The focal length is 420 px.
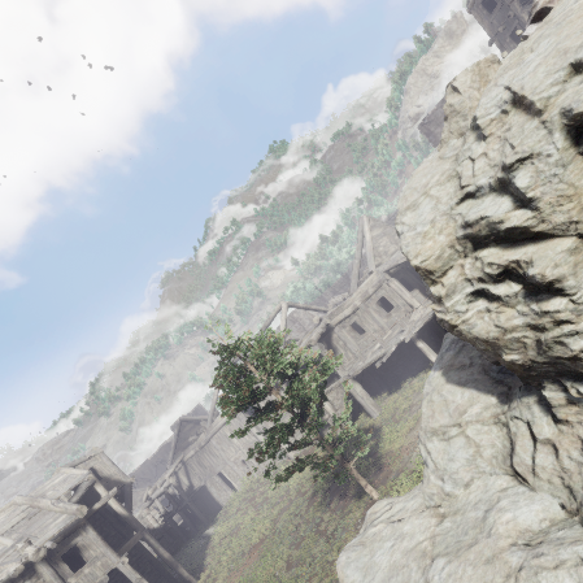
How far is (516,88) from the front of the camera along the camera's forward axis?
5108mm

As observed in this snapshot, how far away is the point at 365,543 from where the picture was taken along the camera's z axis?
822 cm

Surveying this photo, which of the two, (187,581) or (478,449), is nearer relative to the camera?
(478,449)

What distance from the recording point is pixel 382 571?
7.15 metres

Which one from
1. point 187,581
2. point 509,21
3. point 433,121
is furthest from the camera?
point 433,121

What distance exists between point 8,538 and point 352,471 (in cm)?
1722

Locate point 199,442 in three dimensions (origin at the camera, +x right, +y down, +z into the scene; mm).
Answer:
(-7515, 12785, 35357)

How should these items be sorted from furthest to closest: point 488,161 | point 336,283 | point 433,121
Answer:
point 336,283 > point 433,121 > point 488,161

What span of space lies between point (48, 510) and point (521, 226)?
25.1m

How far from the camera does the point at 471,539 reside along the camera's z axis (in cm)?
597

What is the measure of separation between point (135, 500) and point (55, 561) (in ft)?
124

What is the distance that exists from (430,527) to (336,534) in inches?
328

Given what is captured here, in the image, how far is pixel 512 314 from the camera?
18.0 ft

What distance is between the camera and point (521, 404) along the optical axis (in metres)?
6.44

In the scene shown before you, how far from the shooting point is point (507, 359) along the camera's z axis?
18.8 ft

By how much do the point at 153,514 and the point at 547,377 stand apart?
4223 centimetres

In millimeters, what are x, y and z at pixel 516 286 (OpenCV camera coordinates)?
(3086, -67, 5359)

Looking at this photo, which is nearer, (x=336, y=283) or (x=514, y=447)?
(x=514, y=447)

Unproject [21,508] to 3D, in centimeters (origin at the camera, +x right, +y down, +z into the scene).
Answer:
(-1370, 1126, 2252)

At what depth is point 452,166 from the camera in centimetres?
647

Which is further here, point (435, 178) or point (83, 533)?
point (83, 533)

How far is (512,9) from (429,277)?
1116 inches

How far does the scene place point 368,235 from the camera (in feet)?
79.0
